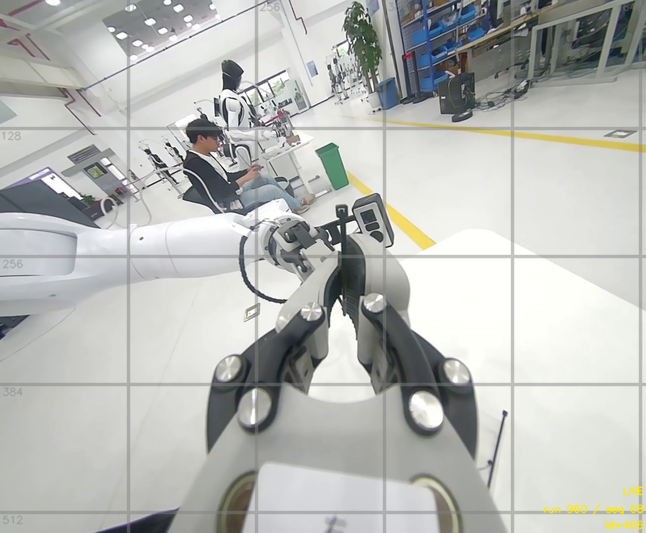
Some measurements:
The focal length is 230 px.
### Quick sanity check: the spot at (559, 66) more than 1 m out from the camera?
yep

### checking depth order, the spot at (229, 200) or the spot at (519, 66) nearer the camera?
the spot at (229, 200)

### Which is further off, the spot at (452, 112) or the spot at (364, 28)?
the spot at (364, 28)

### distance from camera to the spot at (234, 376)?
roughly 0.07 m

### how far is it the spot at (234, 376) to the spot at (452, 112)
roughly 3.97 m

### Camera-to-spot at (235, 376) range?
roughly 0.07 m

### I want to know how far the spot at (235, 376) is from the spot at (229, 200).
roughly 2.23 m

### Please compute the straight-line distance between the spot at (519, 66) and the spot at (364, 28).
roughly 2.58 m

